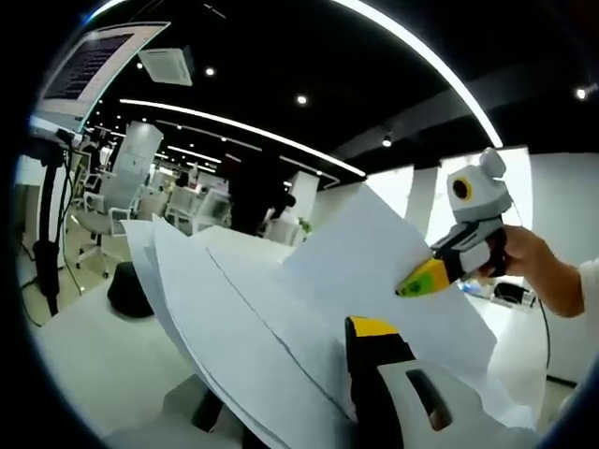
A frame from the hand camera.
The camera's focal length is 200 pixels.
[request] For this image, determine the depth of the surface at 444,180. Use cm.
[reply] It's about 280.8 cm away.
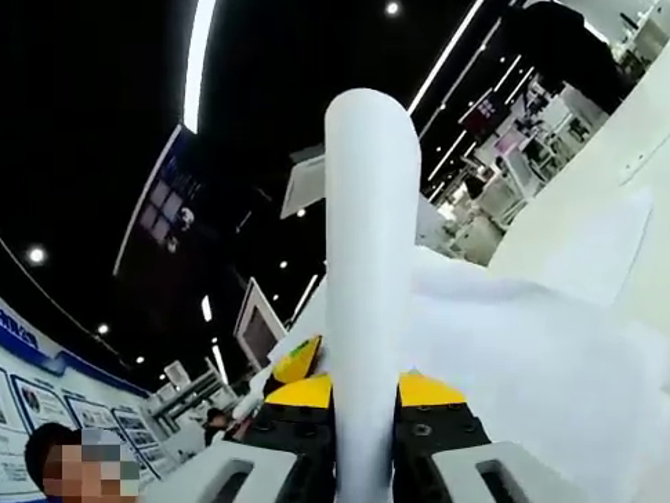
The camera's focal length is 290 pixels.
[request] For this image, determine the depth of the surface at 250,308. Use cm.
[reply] It's about 71.6 cm away.
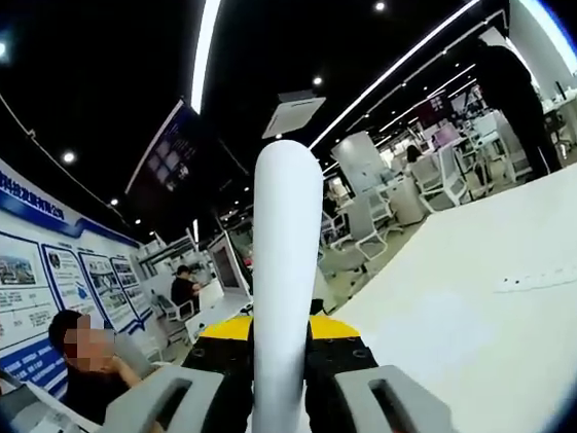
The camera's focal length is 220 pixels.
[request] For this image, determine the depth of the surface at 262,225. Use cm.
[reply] It's about 8.3 cm away.
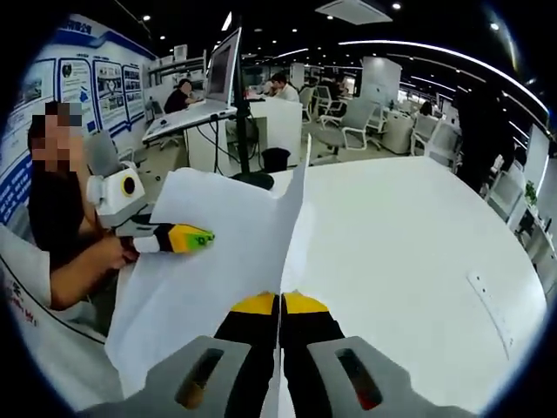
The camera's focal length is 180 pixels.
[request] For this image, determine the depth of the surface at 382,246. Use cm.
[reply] It's about 26.5 cm away.
